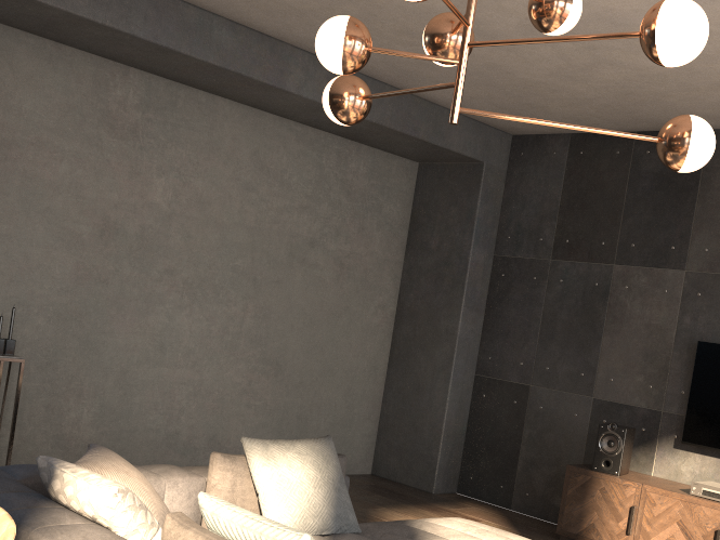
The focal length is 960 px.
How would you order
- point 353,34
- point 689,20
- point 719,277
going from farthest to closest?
point 719,277
point 353,34
point 689,20

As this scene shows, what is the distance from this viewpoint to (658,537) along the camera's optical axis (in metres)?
6.04

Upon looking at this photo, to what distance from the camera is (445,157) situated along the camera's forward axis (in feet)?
26.0

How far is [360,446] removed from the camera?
26.8ft

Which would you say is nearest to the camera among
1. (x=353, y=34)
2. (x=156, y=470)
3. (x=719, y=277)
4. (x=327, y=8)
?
(x=353, y=34)

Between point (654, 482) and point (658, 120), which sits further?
point (658, 120)

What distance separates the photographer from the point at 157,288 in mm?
6706

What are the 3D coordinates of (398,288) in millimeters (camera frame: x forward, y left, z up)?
(8350, -342, -163)

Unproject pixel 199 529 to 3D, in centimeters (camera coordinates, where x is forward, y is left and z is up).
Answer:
(282, 48, -78)

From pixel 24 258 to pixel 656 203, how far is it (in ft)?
14.4

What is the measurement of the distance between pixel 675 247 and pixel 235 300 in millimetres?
3237

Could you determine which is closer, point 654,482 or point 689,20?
point 689,20

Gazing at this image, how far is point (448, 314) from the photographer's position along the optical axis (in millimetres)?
7910

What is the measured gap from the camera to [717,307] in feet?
21.5

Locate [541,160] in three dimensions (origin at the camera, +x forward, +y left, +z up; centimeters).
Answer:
(783, -148, 89)

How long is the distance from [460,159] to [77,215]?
10.4ft

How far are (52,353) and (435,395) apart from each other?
3.14m

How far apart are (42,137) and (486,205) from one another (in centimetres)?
354

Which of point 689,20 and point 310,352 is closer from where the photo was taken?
point 689,20

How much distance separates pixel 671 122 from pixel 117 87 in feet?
13.8

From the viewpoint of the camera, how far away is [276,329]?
745cm

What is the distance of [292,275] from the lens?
7525 mm

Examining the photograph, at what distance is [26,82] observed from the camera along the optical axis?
6.00 m
